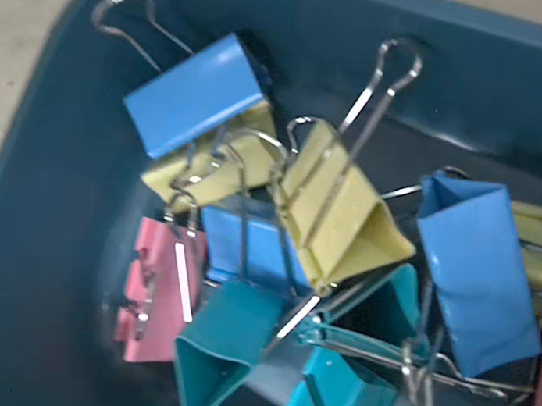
- If you flipped this picture across its vertical axis, on which side of the pink binder clip at pixel (162, 290) would the blue clip at pixel (468, 235) be: right or left?
a. right
b. left
- b
- To swap the pink binder clip at pixel (162, 290) and the blue clip at pixel (468, 235), which way should someone at the camera slide the blue clip at pixel (468, 235), left or right?
a. left
b. right
- a
